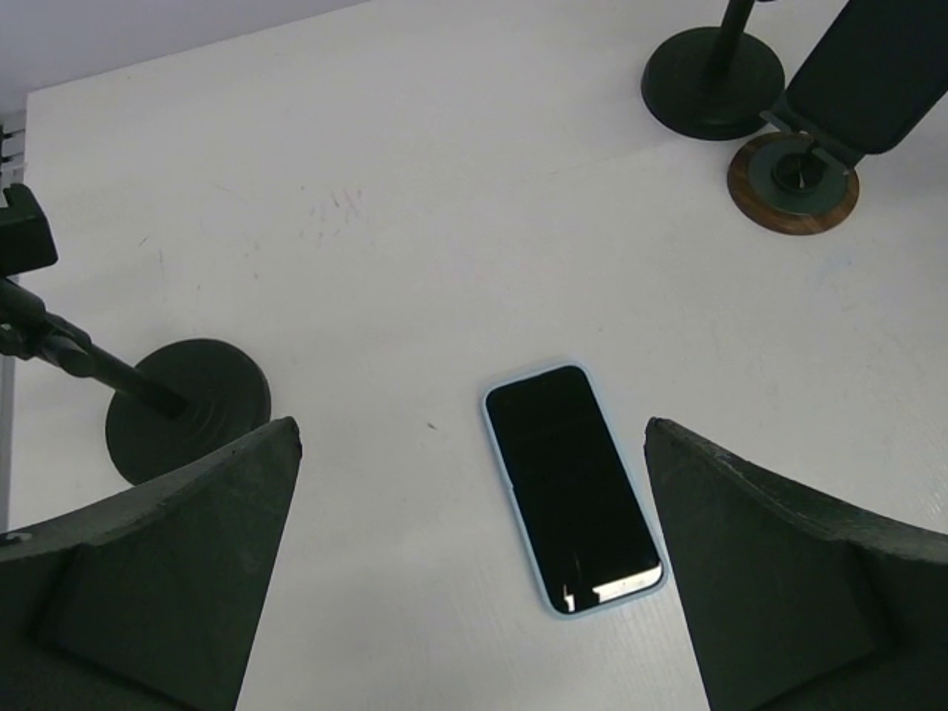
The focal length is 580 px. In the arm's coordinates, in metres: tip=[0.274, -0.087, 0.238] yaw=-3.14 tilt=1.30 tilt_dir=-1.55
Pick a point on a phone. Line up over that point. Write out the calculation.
Phone: pixel (587, 536)
Going straight down, the gripper lands at: (503, 540)
Error right in the picture: about 0.051 m
Error up in the picture: about 0.000 m
Picture right, in the arm's axes = (cos(yaw), sin(yaw)) = (cos(-3.14), sin(-3.14)) = (-1.000, -0.002)
Picture up, in the arm's axes = (-sin(yaw), cos(yaw)) = (0.002, -1.000)
Move = error right * picture right + error up * picture up = 0.051 * (-1.000, -0.002) + 0.000 * (0.002, -1.000) = (-0.051, 0.000) m
Goal = tip + move = (0.274, -0.087) + (-0.051, 0.000) = (0.223, -0.087) m
Length of the move = sqrt((-0.051)^2 + 0.000^2) = 0.051 m
Lined up before moving (within 0.02 m)? 0.051 >= 0.02, so no
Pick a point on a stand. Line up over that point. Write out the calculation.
Stand: pixel (713, 77)
Going straight down, the gripper lands at: (503, 540)
Error right in the picture: about 0.175 m
Error up in the picture: about 0.349 m
Picture right, in the arm's axes = (cos(yaw), sin(yaw)) = (cos(-3.14), sin(-3.14)) = (-1.000, -0.002)
Picture up, in the arm's axes = (-sin(yaw), cos(yaw)) = (0.002, -1.000)
Move = error right * picture right + error up * picture up = 0.175 * (-1.000, -0.002) + 0.349 * (0.002, -1.000) = (-0.174, -0.349) m
Goal = tip + move = (0.274, -0.087) + (-0.174, -0.349) = (0.100, -0.436) m
Length of the move = sqrt((-0.174)^2 + (-0.349)^2) = 0.390 m
Lined up before moving (within 0.02 m)? 0.390 >= 0.02, so no
